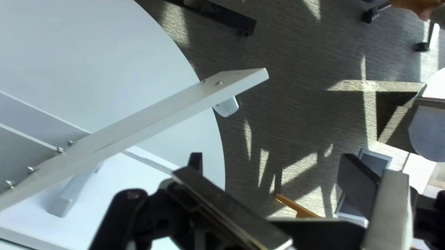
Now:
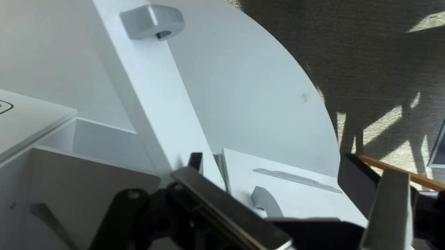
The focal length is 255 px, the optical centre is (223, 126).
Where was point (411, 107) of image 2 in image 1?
[325, 156]
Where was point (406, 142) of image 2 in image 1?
[318, 188]
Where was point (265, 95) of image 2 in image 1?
[160, 93]
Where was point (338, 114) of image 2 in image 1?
[262, 150]
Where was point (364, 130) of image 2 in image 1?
[283, 170]
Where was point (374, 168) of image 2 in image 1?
[289, 208]
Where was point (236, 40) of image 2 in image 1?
[140, 36]
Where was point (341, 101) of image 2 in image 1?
[266, 139]
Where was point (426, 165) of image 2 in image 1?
[333, 212]
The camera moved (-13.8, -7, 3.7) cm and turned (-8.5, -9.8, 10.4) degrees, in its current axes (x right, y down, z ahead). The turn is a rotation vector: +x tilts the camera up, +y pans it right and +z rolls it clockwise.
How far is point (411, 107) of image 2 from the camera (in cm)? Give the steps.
Match in image 1: (325, 156)
Lens distortion: small
Without the rotation = (325, 156) rotated by (8.5, 9.8, -10.4) degrees = (380, 94)
Shift in x = 380 - 411 = -31 px
Pixels from centre = 380 - 223 = 157 px
Depth = (focal length * move right - pixels from centre * move ahead) / shift = (255 * (-13.8) - 157 * 3.7) / (-31) = (-3519 - 580.9) / (-31) = -4099.9 / (-31) = 132.3 cm
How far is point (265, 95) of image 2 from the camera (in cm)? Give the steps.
Match in image 1: (160, 93)
Lens distortion: small
Without the rotation = (160, 93) rotated by (8.5, 9.8, -10.4) degrees = (195, 63)
Shift in x = 195 - 265 = -70 px
Pixels from centre = 195 - 223 = -28 px
Depth = (focal length * move right - pixels from centre * move ahead) / shift = (255 * (-13.8) - (-28) * 3.7) / (-70) = (-3519 - (-103.6)) / (-70) = -3415.4 / (-70) = 48.8 cm
